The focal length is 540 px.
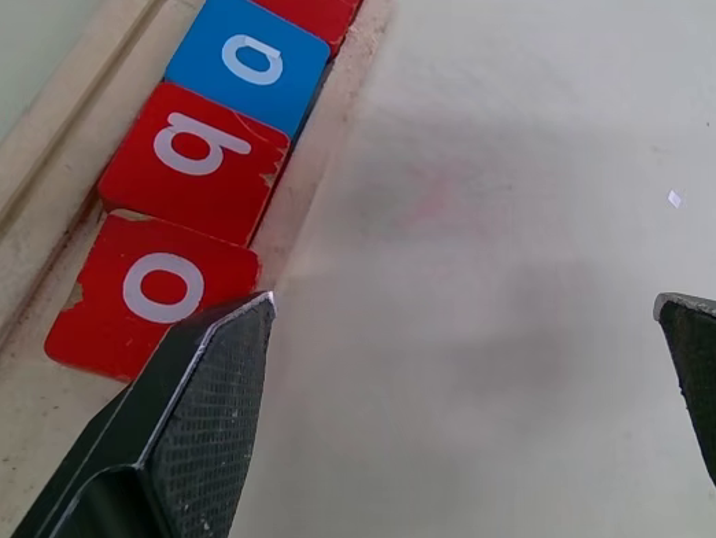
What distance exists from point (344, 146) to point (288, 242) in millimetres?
32

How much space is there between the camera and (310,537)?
0.104 m

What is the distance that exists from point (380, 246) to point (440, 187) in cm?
2.7

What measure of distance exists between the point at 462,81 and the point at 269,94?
0.064 meters

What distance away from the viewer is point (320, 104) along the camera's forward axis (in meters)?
0.139

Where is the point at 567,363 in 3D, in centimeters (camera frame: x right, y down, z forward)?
(5.5, 2.5, 13.9)

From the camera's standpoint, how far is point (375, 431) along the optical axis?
11.7 cm

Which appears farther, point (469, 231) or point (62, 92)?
point (469, 231)

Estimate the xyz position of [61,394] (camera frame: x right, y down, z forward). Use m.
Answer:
(-0.053, 0.022, 0.097)

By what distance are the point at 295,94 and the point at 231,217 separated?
38 millimetres

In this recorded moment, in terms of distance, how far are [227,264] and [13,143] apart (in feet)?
0.159

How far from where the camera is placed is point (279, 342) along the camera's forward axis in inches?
4.52

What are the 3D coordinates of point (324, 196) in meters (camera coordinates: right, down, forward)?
(-0.008, -0.017, 0.131)

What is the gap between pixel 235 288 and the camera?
0.109 m

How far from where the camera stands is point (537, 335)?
140mm

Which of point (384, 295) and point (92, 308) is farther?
point (384, 295)

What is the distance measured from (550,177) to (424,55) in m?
0.053

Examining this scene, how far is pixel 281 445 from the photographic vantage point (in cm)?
10.8

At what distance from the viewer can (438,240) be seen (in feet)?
0.460

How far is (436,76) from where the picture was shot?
159 mm
